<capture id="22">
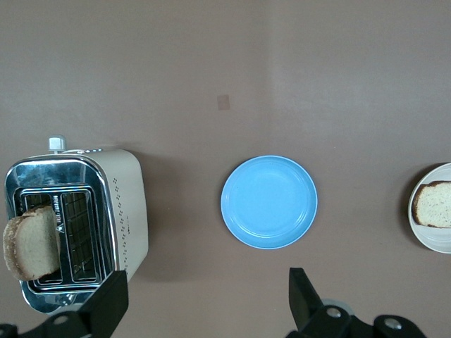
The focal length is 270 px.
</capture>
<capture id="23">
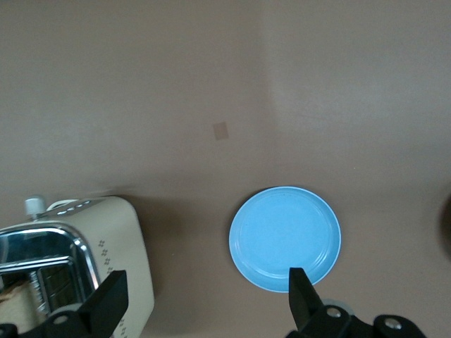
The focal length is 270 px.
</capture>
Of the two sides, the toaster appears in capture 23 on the left.
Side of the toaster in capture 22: left.
